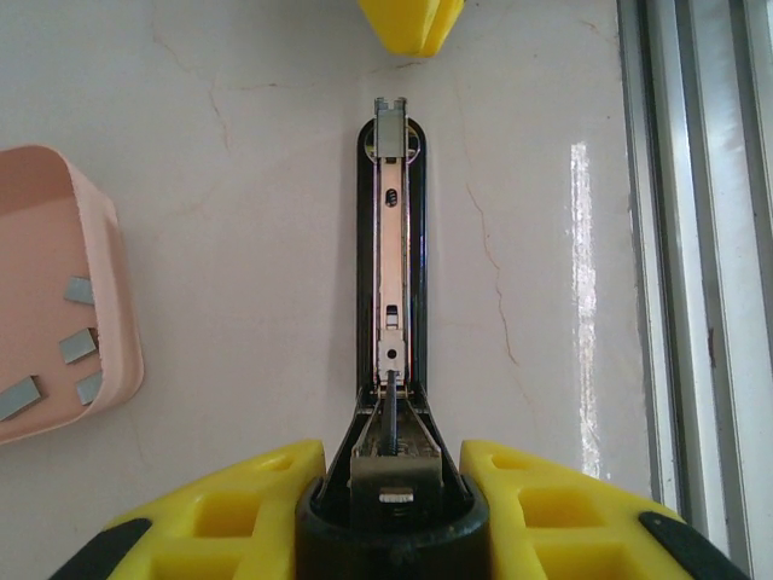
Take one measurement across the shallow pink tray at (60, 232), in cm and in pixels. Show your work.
Physical span ≈ 12.6 cm
Edge pixels: (71, 166), (71, 422)
Span in pixels = 422 − 166 = 256 px
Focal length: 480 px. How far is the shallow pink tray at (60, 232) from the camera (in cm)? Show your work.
Distance = focal length × physical span / span in pixels = 480 × 12.6 / 256 = 23.6 cm
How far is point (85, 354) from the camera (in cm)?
23.9
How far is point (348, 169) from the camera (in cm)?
25.6
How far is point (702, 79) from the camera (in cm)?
25.8
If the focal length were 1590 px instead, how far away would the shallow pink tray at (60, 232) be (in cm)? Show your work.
Distance = focal length × physical span / span in pixels = 1590 × 12.6 / 256 = 78.3 cm
